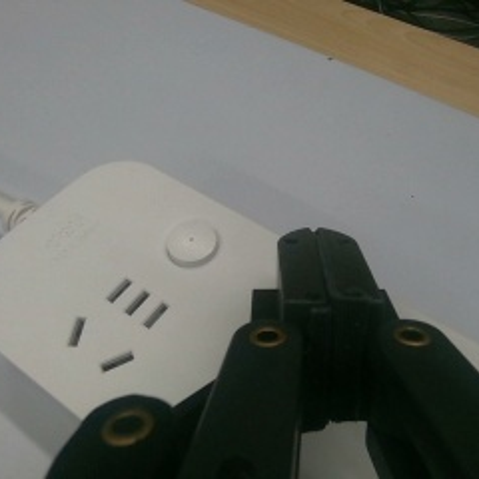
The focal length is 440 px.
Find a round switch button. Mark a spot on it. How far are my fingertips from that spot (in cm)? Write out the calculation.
Where the fingertips would meet: at (301, 264), depth: about 11.2 cm
Round switch button: at (190, 242), depth: about 12.0 cm
Forward = object depth - fingertip depth = 12.0 - 11.2 = 0.8 cm
Right of the fingertips: about -3.0 cm
Down from the fingertips: about -0.6 cm
Total distance = sqrt(forward^2 + right^2 + down^2) = sqrt(0.8^2 + (-3.0)^2 + (-0.6)^2) = 3.2 cm
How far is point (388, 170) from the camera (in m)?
0.185
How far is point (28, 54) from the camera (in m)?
0.225
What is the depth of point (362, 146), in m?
0.192
